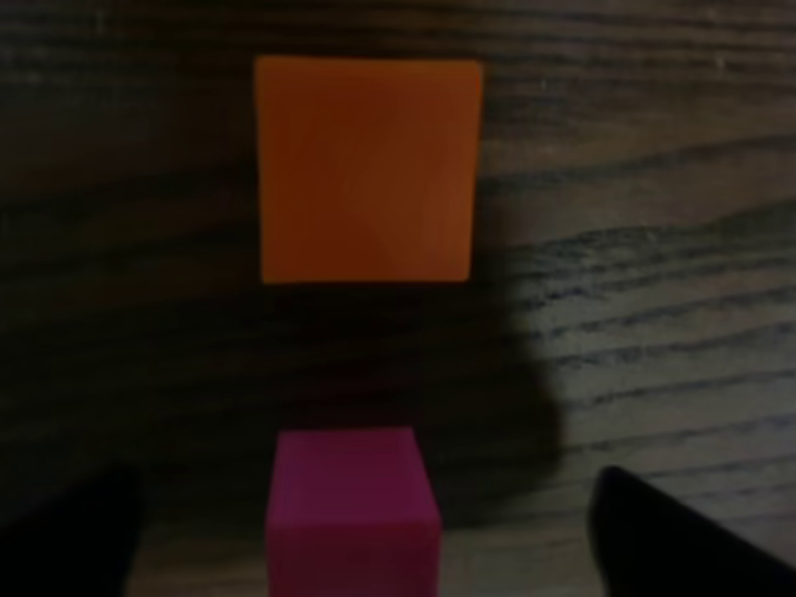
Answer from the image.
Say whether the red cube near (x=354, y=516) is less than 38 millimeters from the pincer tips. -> yes
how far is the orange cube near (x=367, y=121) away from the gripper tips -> 0.065 meters
